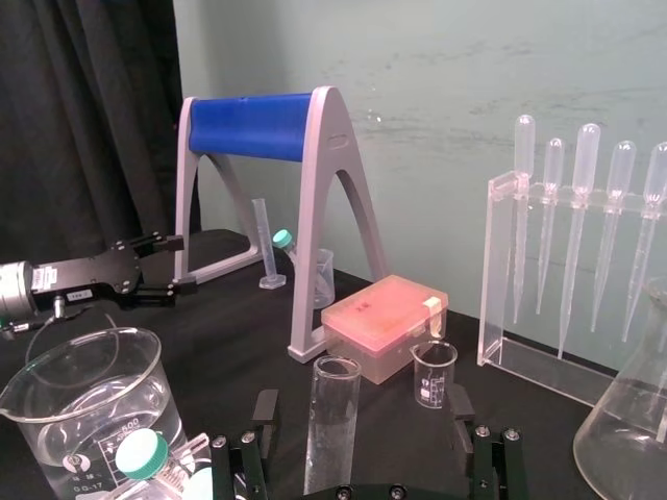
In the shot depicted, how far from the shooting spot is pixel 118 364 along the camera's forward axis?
1.033 ft

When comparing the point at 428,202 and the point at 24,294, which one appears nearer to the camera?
the point at 24,294

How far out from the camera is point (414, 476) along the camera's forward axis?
12.17 inches

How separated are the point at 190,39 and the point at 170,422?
1.276 meters

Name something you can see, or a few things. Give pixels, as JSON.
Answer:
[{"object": "test tube", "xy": [334, 419]}]

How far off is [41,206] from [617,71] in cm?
129.0

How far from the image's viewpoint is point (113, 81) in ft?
2.743

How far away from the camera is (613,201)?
0.299 meters

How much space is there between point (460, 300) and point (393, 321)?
0.466 meters

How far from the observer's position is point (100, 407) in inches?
9.33

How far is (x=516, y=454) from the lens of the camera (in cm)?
14.3

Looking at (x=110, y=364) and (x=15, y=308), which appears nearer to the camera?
(x=110, y=364)

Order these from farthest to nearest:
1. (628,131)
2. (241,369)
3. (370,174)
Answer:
(370,174)
(628,131)
(241,369)

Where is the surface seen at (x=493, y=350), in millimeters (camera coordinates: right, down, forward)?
(162, 98, 426)

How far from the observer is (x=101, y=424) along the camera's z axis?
244 millimetres

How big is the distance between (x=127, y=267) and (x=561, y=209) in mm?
582

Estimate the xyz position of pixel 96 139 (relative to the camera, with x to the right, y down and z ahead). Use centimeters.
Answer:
(-56.7, -27.7, 95.8)

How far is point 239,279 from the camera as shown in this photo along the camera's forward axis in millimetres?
655
